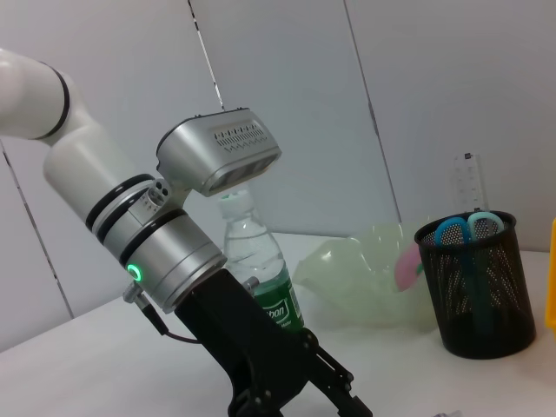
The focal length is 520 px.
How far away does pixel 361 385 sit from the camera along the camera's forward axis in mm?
455

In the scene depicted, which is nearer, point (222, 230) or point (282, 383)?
point (282, 383)

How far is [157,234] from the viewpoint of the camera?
0.361 metres

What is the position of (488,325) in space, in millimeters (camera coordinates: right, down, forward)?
(167, 94, 432)

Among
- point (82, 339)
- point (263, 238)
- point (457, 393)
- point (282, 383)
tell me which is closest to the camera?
point (282, 383)

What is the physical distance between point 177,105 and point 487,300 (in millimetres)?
749

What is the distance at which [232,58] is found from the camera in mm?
976

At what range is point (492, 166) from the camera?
62.4 centimetres

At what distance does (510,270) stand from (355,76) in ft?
1.332

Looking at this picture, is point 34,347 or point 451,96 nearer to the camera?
point 451,96

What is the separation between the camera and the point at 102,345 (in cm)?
75.0

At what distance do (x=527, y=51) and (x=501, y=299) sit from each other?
27.0 centimetres

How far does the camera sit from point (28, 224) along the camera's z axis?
2.933ft

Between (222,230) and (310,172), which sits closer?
(310,172)

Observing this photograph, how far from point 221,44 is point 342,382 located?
30.26 inches

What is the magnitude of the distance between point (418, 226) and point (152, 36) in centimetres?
61.8

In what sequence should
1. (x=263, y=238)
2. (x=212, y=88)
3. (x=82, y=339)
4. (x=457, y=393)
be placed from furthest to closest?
1. (x=212, y=88)
2. (x=82, y=339)
3. (x=263, y=238)
4. (x=457, y=393)

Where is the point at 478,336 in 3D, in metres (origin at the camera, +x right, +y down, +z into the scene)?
(0.160, 0.105, 0.437)

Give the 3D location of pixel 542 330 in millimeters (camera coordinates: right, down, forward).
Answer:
(221, 103, 454)

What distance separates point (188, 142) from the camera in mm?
344

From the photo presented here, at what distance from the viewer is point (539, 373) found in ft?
1.319

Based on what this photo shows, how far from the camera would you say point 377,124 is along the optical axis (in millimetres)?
746

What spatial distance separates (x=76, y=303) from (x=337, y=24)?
2.119ft
